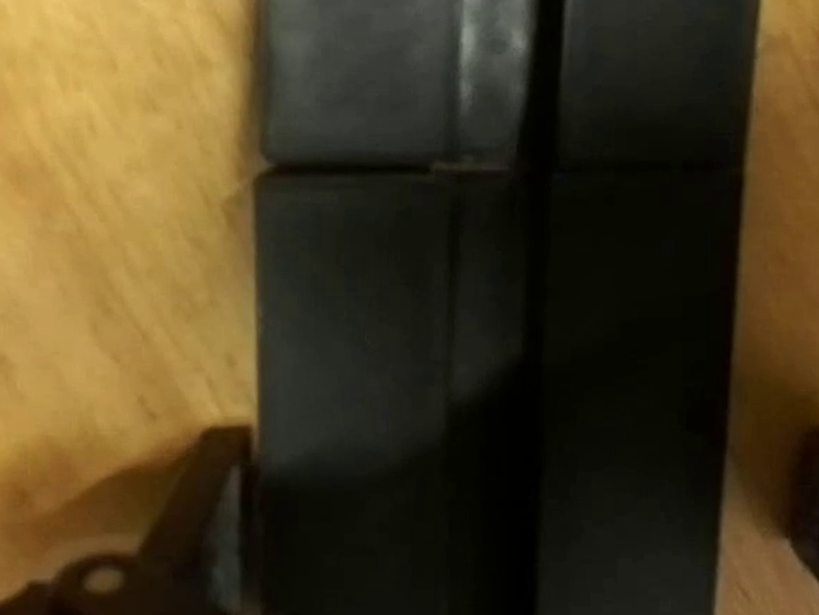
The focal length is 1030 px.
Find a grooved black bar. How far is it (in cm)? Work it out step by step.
Pixel: (393, 253)
Edge pixels: (261, 437), (526, 433)
Span in pixels = √((526 − 261)² + (437 − 433)²) = 265 px
Actual span ≈ 3.8 cm
Distance = focal length × actual span / span in pixels = 1030 × 3.8 / 265 = 14.8 cm
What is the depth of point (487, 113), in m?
0.139
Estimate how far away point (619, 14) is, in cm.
13.5
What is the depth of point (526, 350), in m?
0.146
